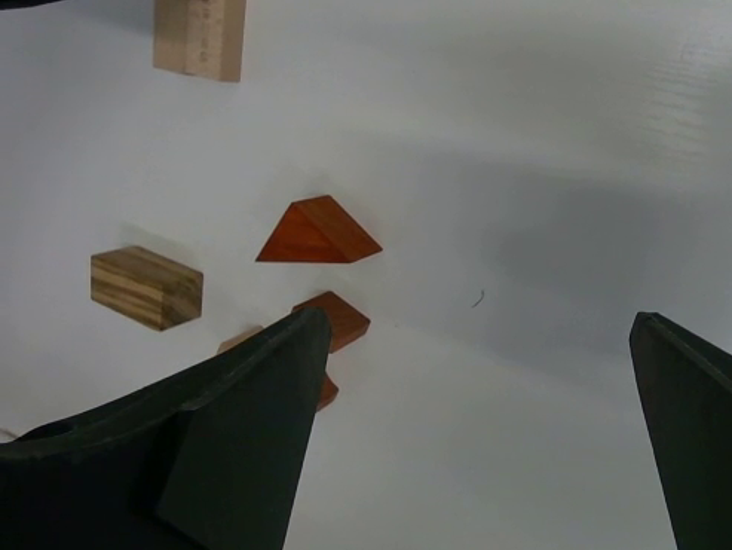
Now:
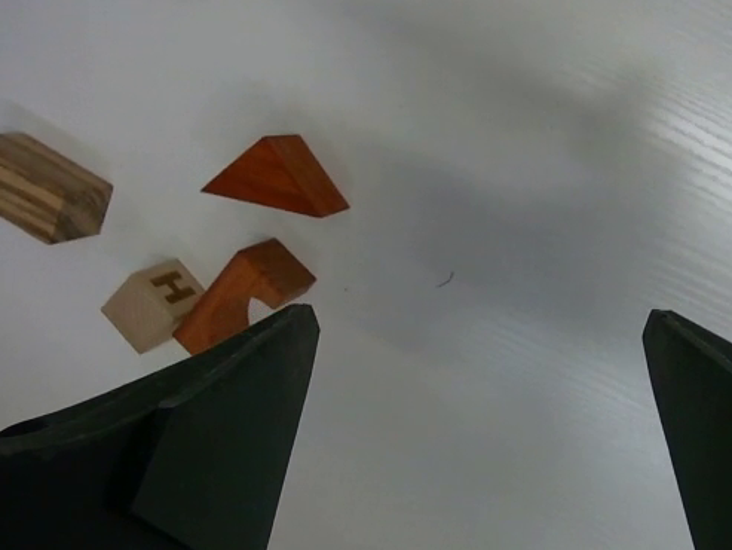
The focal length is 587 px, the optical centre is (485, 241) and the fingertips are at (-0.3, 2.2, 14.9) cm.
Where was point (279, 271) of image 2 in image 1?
[333, 318]
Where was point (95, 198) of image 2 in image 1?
[189, 286]
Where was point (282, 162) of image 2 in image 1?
[311, 221]
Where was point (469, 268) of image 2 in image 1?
[502, 282]
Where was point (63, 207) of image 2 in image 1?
[163, 298]
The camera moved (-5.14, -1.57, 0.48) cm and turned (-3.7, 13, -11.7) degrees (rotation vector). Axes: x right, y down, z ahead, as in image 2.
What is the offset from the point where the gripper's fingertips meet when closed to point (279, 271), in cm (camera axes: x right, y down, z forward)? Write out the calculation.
Same point in image 1: (333, 318)
Lens distortion: small
Corrected for the turn = (333, 318) rotated by (3.7, -13, 11.7) degrees = (171, 236)
Disparity in x = 171 − 279 = -108 px
Pixels from centre = 171 − 485 = -314 px
Depth = (focal length × move right − pixels from centre × move ahead) ÷ disparity = (587 × (-5.14) − (-314) × 0.48) ÷ (-108) = (-3017.18 − (-150.72)) ÷ (-108) = -2866.46 ÷ (-108) = 26.5 cm
Right of the camera = (x − centre x) × depth ÷ focal length = (279 − 485) × 26.5 ÷ 587 = -9.3 cm
Down from the camera = (y − centre y) × depth ÷ focal length = (271 − 241) × 26.5 ÷ 587 = 1.4 cm
Offset = (right, down, depth) − fingertips = (-9.3, 1.4, 26.5) − (-0.3, 2.2, 14.9) = (-9.0, -0.8, 11.6) cm
Is that point where the fingertips would close? no
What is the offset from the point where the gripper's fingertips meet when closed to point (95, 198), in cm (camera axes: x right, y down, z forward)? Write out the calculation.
Same point in image 1: (189, 286)
Lens distortion: small
Corrected for the turn = (189, 286) rotated by (3.7, -13, 11.7) degrees = (-2, 166)
Disparity in x = -2 − 95 = -97 px
Pixels from centre = -2 − 485 = -487 px
Depth = (focal length × move right − pixels from centre × move ahead) ÷ disparity = (587 × (-5.14) − (-487) × 0.48) ÷ (-97) = (-3017.18 − (-233.76)) ÷ (-97) = -2783.42 ÷ (-97) = 28.7 cm
Right of the camera ≈ -19.3 cm
Down from the camera ≈ -2.2 cm
Offset = (right, down, depth) − fingertips = (-19.3, -2.2, 28.7) − (-0.3, 2.2, 14.9) = (-19.0, -4.4, 13.8) cm
Is that point where the fingertips would close? no
